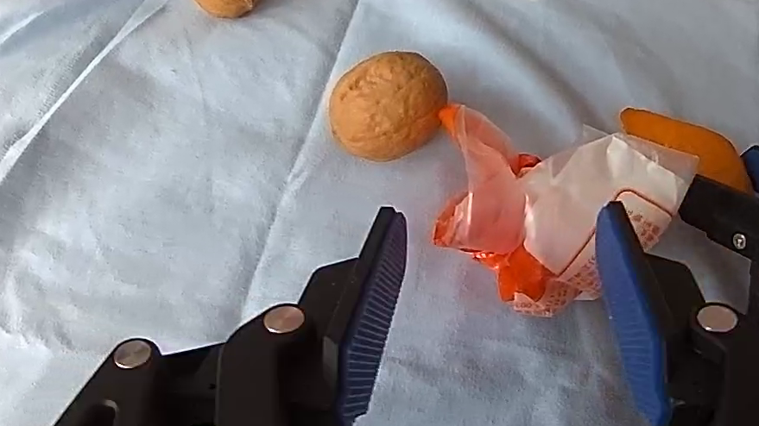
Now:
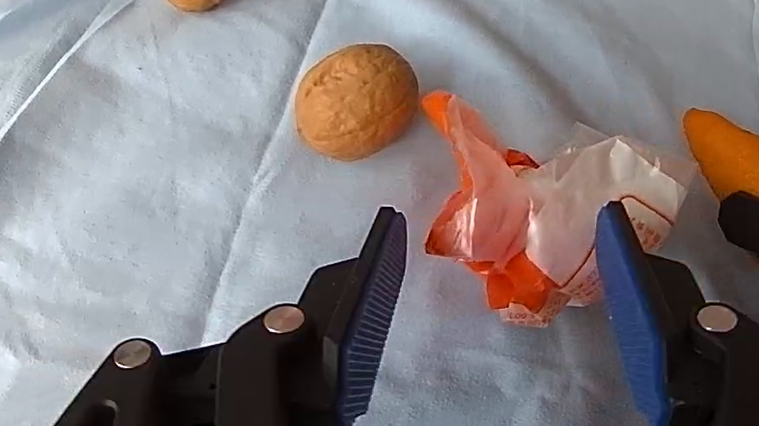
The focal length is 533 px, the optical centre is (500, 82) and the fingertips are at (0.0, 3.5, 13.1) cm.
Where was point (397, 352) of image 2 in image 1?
[426, 341]
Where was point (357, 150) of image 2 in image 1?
[391, 151]
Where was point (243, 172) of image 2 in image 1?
[277, 171]
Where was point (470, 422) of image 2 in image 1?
[494, 409]
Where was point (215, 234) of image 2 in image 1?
[250, 230]
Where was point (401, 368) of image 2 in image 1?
[430, 356]
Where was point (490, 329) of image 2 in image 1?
[513, 320]
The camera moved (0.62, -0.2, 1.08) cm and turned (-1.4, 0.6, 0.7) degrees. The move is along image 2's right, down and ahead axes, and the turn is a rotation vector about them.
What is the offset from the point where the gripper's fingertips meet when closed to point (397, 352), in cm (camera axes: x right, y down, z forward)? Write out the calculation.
Same point in image 1: (426, 341)
Lens distortion: too large to triangulate
Estimated depth ≈ 12.9 cm
Right of the camera ≈ -2.8 cm
Down from the camera ≈ 7.3 cm
Offset = (right, down, depth) − fingertips = (-2.8, 7.3, 12.9) − (0.0, 3.5, 13.1) = (-2.8, 3.8, -0.2) cm
Would closing now pinch that exact spot? no
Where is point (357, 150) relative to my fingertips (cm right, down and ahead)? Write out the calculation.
Same point in image 1: (391, 151)
Lens distortion: too large to triangulate
Estimated depth ≈ 14.9 cm
Right of the camera = (x − centre x) × depth ÷ focal length = (357 − 500) × 14.9 ÷ 533 = -4.0 cm
Down from the camera = (y − centre y) × depth ÷ focal length = (150 − 82) × 14.9 ÷ 533 = 1.9 cm
Offset = (right, down, depth) − fingertips = (-4.0, 1.9, 14.9) − (0.0, 3.5, 13.1) = (-4.0, -1.6, 1.8) cm
Would closing now pinch that exact spot? no
